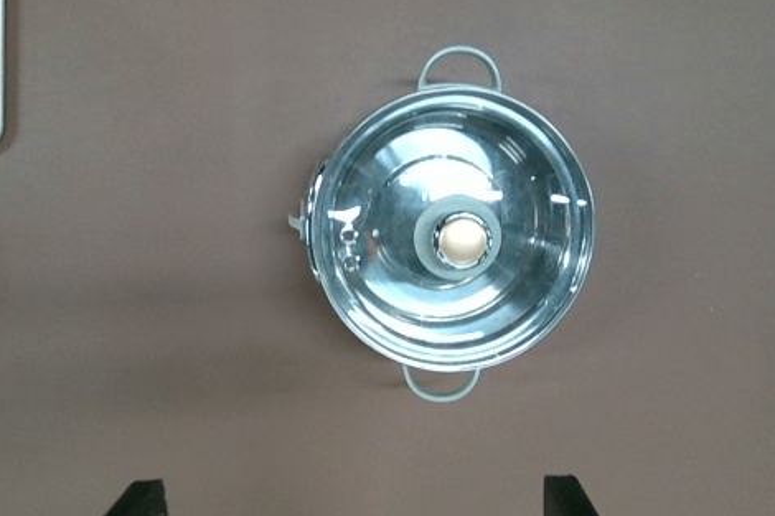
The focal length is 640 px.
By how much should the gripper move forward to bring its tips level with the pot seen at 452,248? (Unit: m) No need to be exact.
0.33 m
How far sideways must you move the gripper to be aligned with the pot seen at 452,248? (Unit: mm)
right by 56 mm
